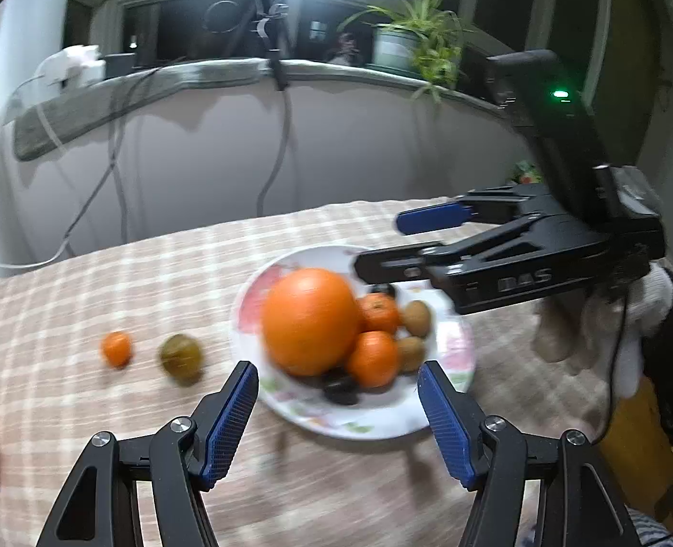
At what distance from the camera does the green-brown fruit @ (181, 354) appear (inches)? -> 6.8
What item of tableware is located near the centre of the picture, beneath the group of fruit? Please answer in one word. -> Plate
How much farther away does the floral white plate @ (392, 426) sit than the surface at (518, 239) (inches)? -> 1.8
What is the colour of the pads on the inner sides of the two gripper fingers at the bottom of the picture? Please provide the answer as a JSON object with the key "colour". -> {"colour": "blue"}
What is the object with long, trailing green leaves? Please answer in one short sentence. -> It is a potted plant.
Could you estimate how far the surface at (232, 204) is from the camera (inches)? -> 19.3
